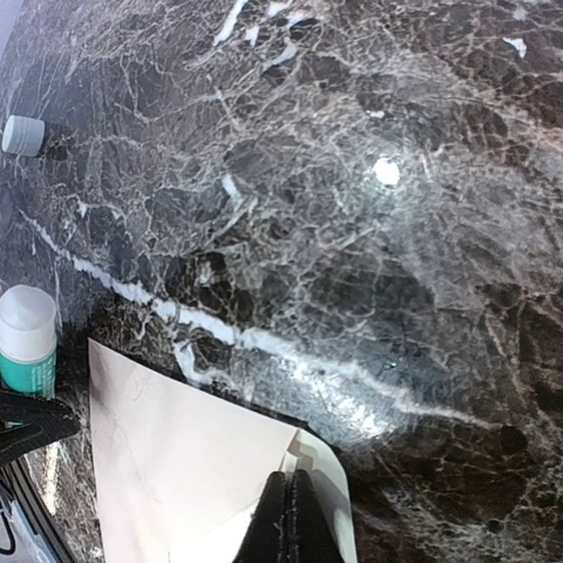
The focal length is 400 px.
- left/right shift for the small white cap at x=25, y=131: left: 0.158m
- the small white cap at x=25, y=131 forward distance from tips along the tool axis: 0.151m
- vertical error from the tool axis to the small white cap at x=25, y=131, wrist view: up: 0.085m
